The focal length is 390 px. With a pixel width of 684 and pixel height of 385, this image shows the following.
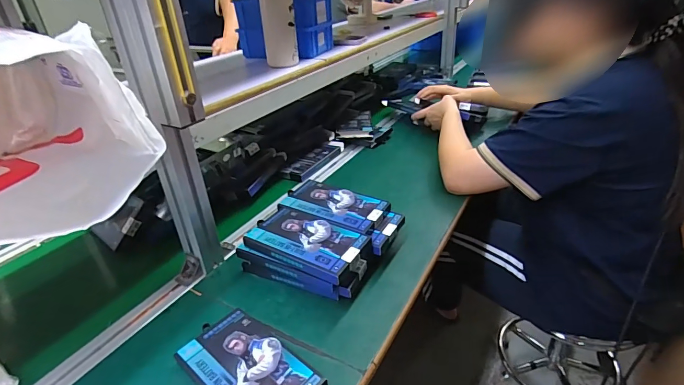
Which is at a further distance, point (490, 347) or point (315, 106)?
point (490, 347)

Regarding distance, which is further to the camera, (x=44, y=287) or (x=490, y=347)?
(x=490, y=347)

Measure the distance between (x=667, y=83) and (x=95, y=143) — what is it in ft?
2.850

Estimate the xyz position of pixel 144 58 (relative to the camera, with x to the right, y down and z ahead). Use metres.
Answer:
(-0.223, -0.151, 0.436)

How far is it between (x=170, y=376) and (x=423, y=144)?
782mm

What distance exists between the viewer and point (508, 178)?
71.0cm

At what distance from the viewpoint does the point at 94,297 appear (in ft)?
2.773

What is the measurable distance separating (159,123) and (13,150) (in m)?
0.176

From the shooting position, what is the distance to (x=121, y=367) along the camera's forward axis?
0.473 m

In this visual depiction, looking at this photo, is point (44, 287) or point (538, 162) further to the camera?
point (44, 287)

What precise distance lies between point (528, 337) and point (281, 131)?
0.994m

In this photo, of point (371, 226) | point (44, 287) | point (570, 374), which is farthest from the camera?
point (570, 374)

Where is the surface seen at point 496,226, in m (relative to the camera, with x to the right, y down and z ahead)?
(0.392, 0.086, 0.982)

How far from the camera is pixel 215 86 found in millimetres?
785

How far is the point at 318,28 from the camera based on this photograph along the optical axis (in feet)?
2.743

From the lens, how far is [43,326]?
78.0 cm

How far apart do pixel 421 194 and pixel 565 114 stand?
30.0 cm

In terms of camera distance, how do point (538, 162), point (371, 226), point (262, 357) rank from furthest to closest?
point (538, 162) → point (371, 226) → point (262, 357)

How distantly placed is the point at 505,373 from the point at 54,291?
1.169 meters

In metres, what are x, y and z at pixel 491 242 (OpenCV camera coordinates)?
(0.374, 0.126, 0.964)

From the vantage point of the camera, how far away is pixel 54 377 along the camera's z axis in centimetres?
46.4

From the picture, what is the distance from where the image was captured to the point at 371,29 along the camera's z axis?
1.312 meters

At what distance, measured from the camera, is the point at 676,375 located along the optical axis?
2.753 ft
